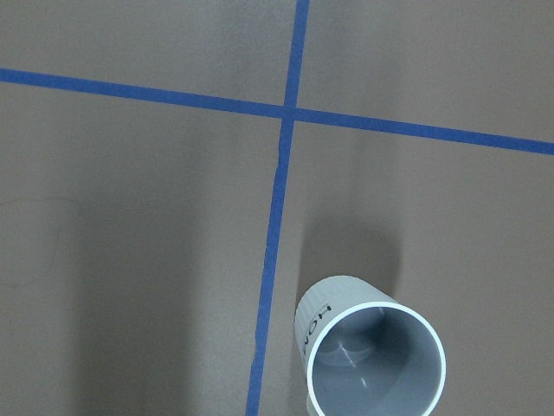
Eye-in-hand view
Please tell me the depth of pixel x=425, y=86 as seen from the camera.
about 32.5 cm
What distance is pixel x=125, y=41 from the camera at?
about 30.9 cm
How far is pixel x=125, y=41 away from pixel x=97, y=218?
about 13.9 cm
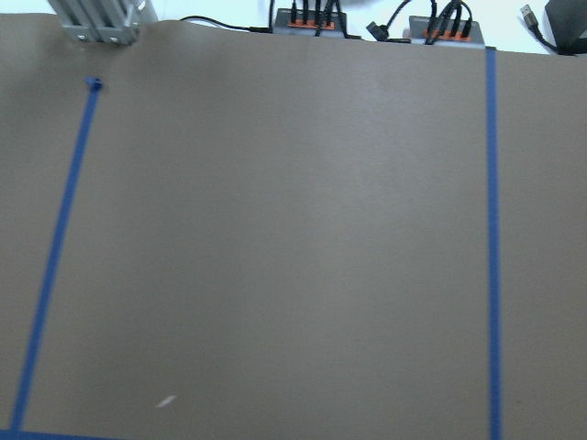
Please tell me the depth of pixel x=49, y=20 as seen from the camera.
about 44.8 cm
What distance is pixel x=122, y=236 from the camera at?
about 38.6 cm
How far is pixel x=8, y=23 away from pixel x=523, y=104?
about 54.2 cm
